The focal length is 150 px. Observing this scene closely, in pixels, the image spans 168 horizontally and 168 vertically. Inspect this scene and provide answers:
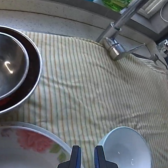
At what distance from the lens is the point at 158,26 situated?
0.633m

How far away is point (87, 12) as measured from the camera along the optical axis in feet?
1.532

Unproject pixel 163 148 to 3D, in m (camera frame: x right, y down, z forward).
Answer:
(0.216, 0.169, 0.339)

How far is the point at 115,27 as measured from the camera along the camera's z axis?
37.0cm

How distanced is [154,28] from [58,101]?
637 millimetres

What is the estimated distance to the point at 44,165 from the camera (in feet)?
0.530

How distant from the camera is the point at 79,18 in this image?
48.5 cm

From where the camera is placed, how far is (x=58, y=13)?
44.7 centimetres

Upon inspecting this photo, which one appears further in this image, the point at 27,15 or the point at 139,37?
the point at 139,37

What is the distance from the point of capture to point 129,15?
334 mm

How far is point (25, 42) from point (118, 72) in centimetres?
25.6

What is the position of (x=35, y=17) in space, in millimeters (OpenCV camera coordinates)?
(-144, -206, 407)

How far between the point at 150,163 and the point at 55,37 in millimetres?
336

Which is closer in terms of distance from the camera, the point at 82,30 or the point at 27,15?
the point at 27,15

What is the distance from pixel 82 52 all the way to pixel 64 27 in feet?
0.467

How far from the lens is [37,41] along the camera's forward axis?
12.34 inches

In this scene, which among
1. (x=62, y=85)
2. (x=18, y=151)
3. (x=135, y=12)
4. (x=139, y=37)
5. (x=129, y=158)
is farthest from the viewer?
(x=139, y=37)
